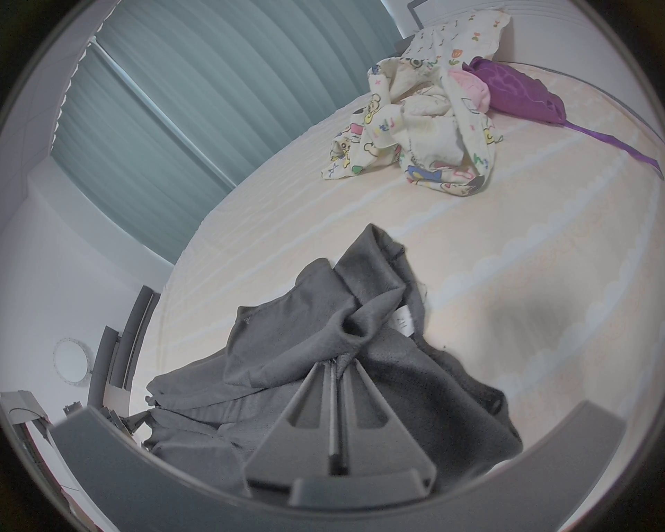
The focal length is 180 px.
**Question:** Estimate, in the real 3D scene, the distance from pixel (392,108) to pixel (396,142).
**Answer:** 41 mm

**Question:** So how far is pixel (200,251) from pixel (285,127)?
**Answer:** 1129 mm

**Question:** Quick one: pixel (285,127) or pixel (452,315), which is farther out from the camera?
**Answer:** pixel (285,127)

